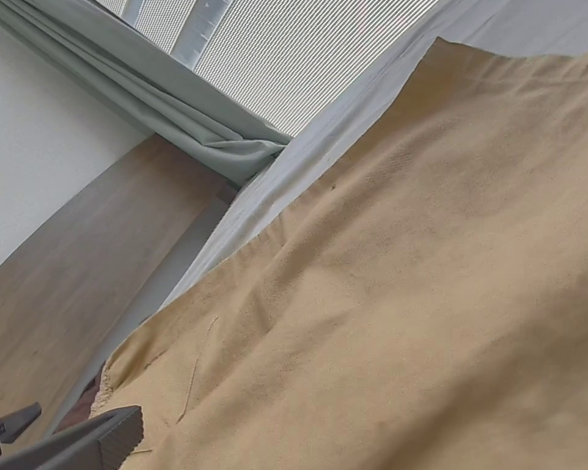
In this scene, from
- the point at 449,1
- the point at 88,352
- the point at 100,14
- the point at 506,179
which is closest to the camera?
the point at 506,179

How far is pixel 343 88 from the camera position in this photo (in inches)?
42.21

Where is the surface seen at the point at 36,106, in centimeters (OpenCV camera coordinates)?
(-105.2, -54.4, 102.7)

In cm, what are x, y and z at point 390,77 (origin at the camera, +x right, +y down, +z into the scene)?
(14.6, -23.9, 44.3)

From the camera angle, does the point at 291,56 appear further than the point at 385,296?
Yes

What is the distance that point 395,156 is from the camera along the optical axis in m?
0.176

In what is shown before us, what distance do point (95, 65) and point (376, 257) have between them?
4.684ft

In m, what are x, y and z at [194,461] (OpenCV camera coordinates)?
(-0.040, 0.091, 0.107)

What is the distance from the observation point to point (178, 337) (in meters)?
0.276

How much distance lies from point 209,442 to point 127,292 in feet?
3.079

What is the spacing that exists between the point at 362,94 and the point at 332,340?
54.7 centimetres

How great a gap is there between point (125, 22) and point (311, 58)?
2.658 ft

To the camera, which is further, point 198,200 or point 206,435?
point 198,200

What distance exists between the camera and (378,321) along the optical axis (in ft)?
0.319

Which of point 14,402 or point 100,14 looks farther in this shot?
point 100,14

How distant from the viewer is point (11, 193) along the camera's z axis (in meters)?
0.839

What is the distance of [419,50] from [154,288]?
0.962 metres

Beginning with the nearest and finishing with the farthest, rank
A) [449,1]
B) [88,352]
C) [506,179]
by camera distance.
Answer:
[506,179] < [449,1] < [88,352]

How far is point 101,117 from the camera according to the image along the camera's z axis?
1.195 metres

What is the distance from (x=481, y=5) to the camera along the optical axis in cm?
31.5

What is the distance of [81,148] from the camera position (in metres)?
1.080

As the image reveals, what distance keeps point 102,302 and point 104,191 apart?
1.357 ft

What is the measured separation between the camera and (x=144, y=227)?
1052 millimetres
